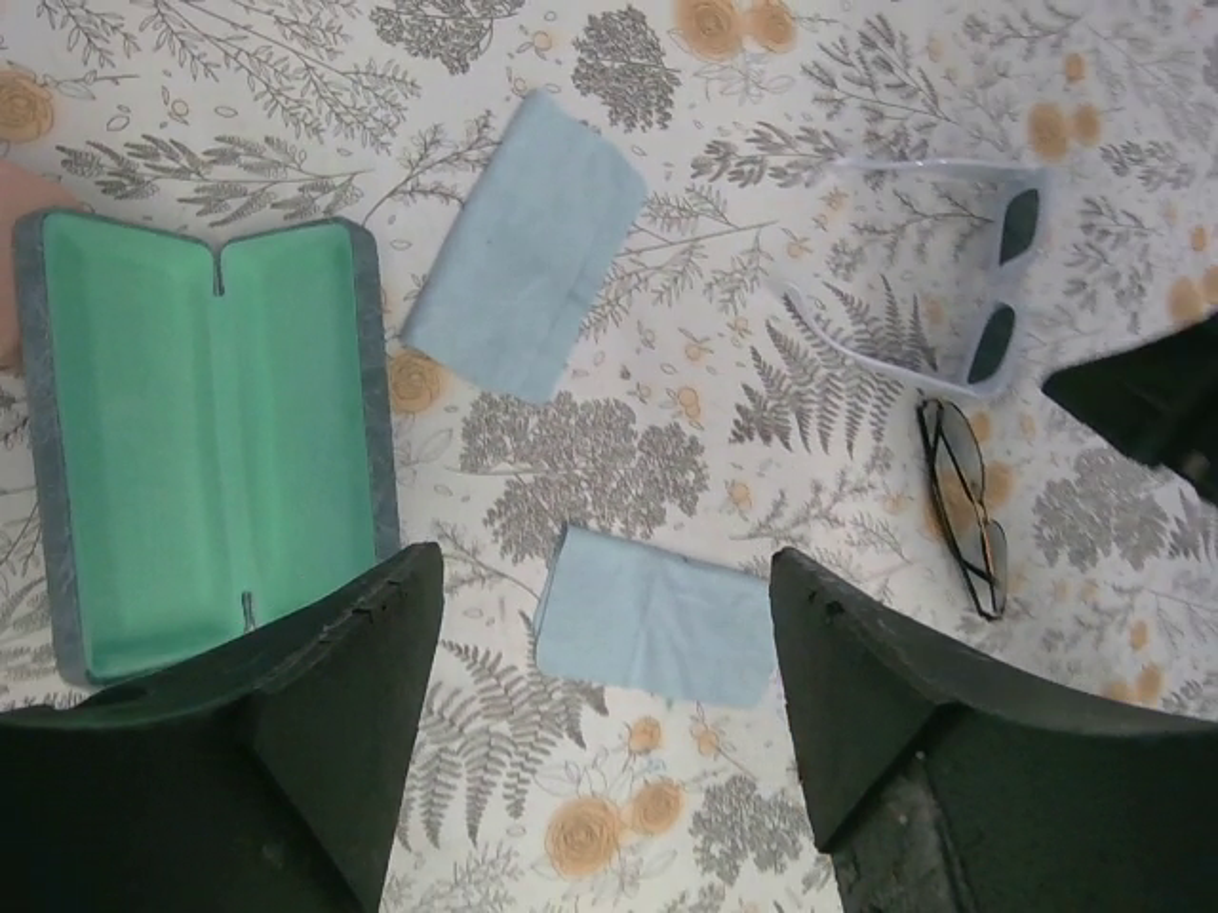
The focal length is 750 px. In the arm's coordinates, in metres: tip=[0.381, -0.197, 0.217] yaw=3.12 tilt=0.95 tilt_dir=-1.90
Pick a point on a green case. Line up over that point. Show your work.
Green case: at (210, 394)
Spot straight below the gripper: (425, 511)
Offset right in the image ≈ -0.088 m
Offset up in the image ≈ 0.048 m
Image right, in the arm's axes = (cos(yaw), sin(yaw)) = (cos(3.12), sin(3.12)) = (-1.000, 0.022)
Image up, in the arm's axes = (-sin(yaw), cos(yaw)) = (-0.022, -1.000)
Move = offset right × image right + offset up × image up = -0.088 × (-1.000, 0.022) + 0.048 × (-0.022, -1.000) = (0.087, -0.050) m
New position = tip + move = (0.381, -0.197) + (0.087, -0.050) = (0.468, -0.247) m
Distance to move = √(0.087² + (-0.050)²) = 0.100 m
Already lined up (within 0.02 m)? 0.100 ≥ 0.02, so no
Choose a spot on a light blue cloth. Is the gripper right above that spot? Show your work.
Light blue cloth: at (535, 238)
Spot straight below the gripper: (425, 511)
Offset right in the image ≈ 0.047 m
Offset up in the image ≈ 0.131 m
Image right, in the arm's axes = (cos(yaw), sin(yaw)) = (cos(3.12), sin(3.12)) = (-1.000, 0.022)
Image up, in the arm's axes = (-sin(yaw), cos(yaw)) = (-0.022, -1.000)
Move = offset right × image right + offset up × image up = 0.047 × (-1.000, 0.022) + 0.131 × (-0.022, -1.000) = (-0.050, -0.130) m
New position = tip + move = (0.381, -0.197) + (-0.050, -0.130) = (0.331, -0.327) m
Distance to move = √((-0.050)² + (-0.130)²) = 0.139 m
Lined up (within 0.02 m)? 0.139 ≥ 0.02, so no
